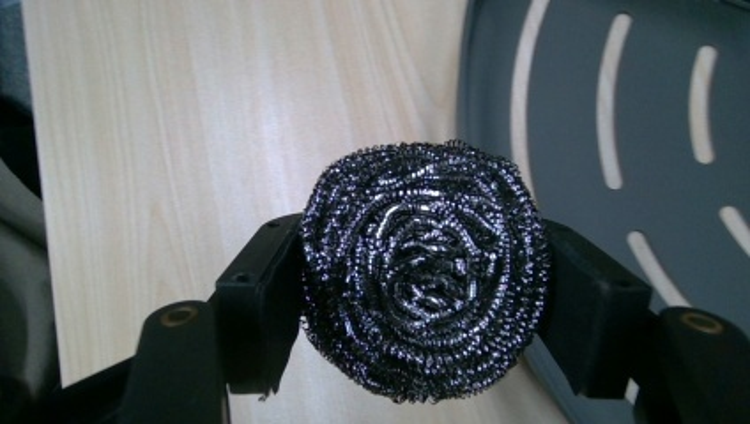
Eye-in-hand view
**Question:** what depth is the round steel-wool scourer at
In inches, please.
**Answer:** 2.9 in

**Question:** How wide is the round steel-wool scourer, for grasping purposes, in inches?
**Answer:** 1.9 in

